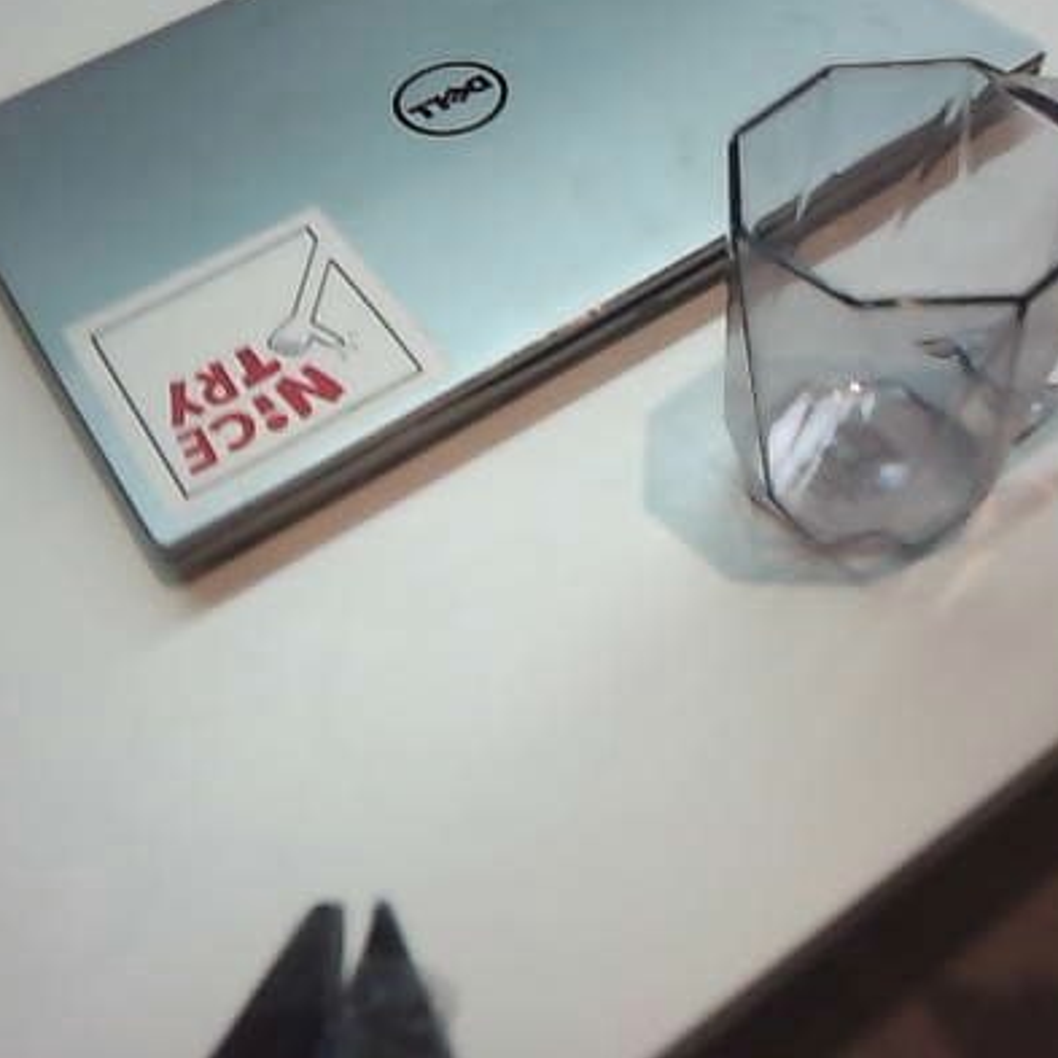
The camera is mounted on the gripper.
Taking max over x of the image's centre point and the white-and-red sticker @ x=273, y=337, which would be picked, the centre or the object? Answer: the centre
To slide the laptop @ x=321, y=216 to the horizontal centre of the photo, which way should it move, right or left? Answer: right
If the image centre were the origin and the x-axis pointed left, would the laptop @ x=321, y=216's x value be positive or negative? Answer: positive
